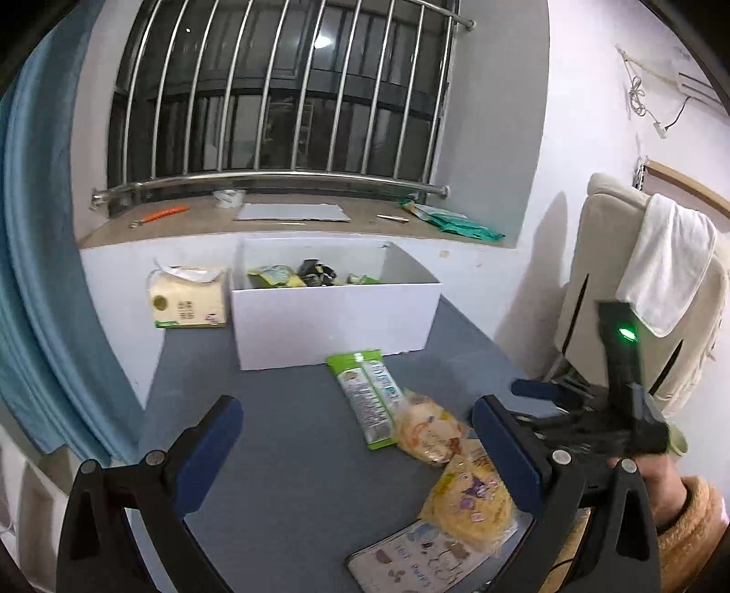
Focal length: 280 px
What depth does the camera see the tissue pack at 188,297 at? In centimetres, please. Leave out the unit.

37.2

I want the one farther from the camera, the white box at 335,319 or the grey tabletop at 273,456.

white box

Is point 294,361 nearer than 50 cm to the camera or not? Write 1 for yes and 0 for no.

1

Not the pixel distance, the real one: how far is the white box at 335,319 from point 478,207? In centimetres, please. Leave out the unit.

79.2

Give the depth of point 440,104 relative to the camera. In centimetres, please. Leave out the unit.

89.2

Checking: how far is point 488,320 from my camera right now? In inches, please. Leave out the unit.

34.2

